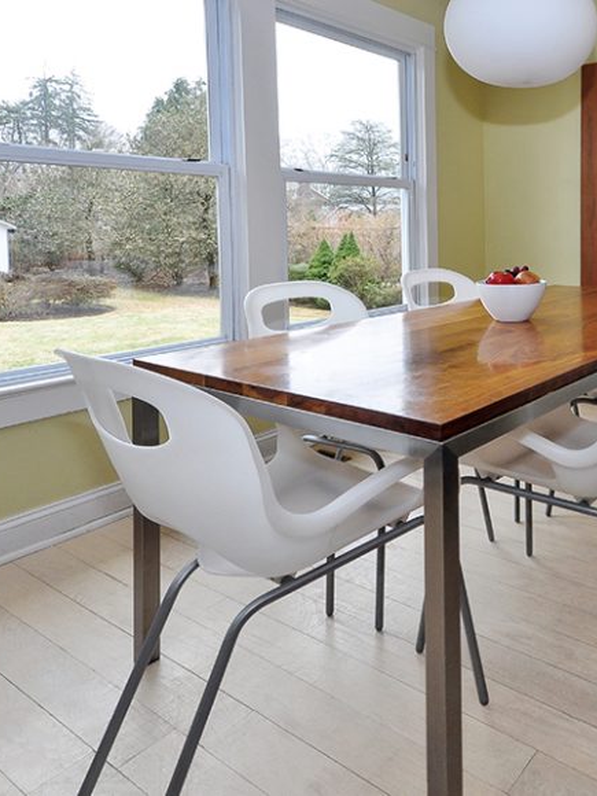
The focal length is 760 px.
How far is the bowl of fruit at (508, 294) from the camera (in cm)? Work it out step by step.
Endpoints: (477, 289), (545, 289)
True size ~ 18.9 cm
Size in the image = 545 - 477 = 68 px
Distance = focal length * true size / size in the image = 760 * 18.9 / 68 = 211.2 cm
